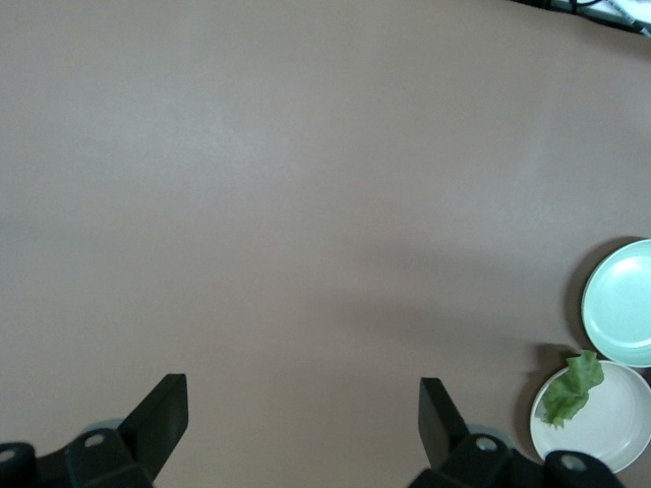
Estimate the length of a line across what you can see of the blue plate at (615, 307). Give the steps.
Actual size: about 16.8 cm
Edge pixels: (616, 251), (616, 361)
Size in the image = 361 - 251 = 110 px
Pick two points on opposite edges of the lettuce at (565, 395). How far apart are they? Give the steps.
Actual size: about 13.0 cm
Edge pixels: (546, 422), (595, 355)
Size in the image = sqrt((595 - 546)^2 + (422 - 355)^2) = 83 px
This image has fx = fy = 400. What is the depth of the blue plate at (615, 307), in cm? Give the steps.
Distance = focal length * actual size / size in the image = 400 * 16.8 / 110 = 61.1 cm
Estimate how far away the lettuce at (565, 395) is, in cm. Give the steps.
Distance = focal length * actual size / size in the image = 400 * 13.0 / 83 = 62.7 cm
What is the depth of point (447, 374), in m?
0.613
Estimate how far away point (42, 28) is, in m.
0.534
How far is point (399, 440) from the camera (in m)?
0.624
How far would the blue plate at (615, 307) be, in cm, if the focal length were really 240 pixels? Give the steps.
Distance = focal length * actual size / size in the image = 240 * 16.8 / 110 = 36.7 cm
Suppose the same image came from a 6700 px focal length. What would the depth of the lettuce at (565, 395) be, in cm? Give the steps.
Distance = focal length * actual size / size in the image = 6700 * 13.0 / 83 = 1049.4 cm
